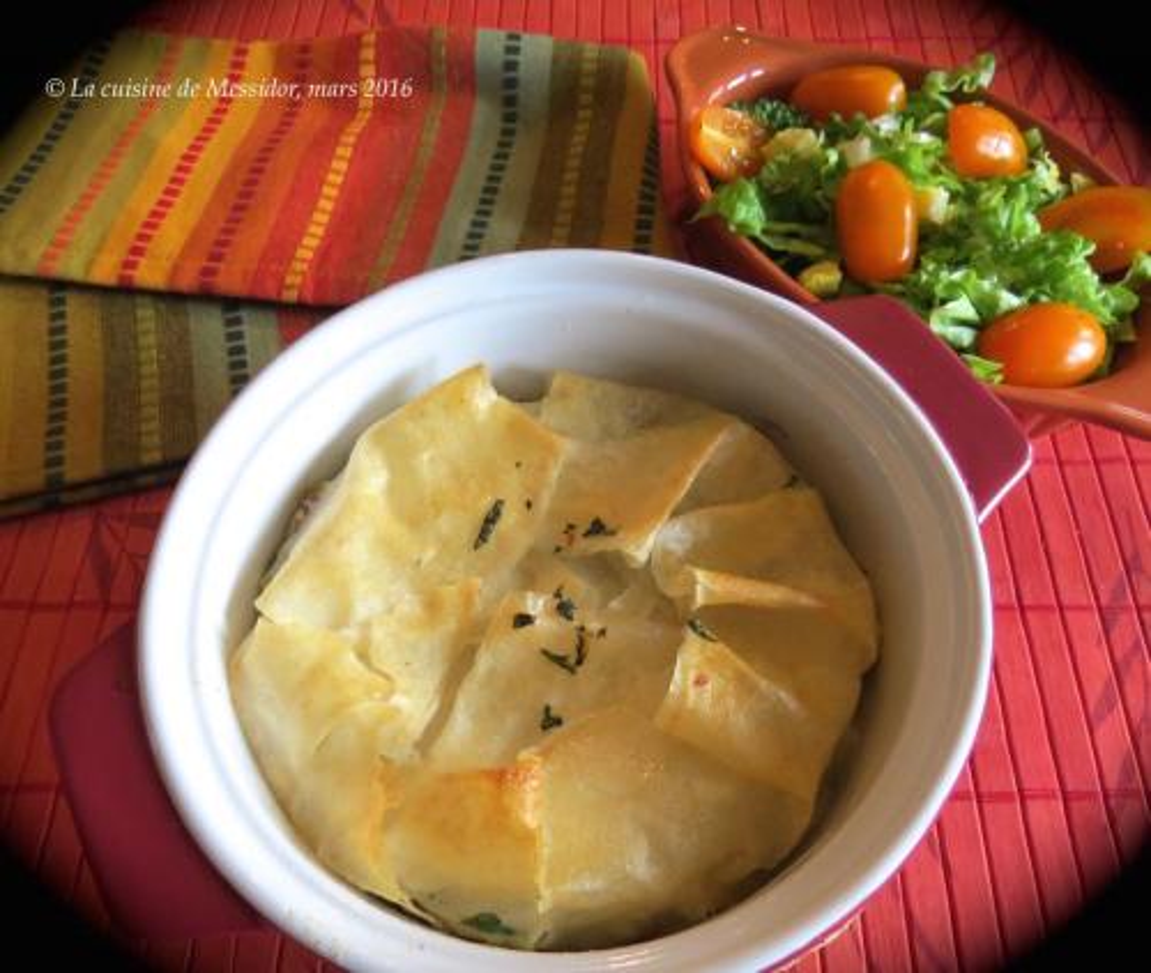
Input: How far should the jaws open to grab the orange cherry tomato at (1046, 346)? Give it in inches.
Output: 0.8 inches
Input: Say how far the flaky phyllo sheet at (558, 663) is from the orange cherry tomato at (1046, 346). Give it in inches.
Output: 6.4 inches
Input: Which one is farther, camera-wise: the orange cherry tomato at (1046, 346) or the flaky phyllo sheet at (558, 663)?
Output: the orange cherry tomato
